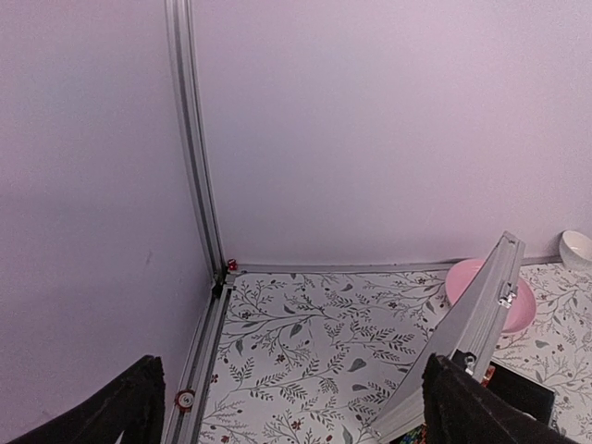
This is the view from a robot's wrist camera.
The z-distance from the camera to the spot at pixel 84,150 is 250 millimetres.
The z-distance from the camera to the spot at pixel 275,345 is 473 millimetres.
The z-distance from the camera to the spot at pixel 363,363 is 437 millimetres.
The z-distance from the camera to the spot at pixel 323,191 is 557 millimetres.
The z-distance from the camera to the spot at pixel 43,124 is 192 millimetres.
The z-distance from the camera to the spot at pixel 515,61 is 405 millimetres.
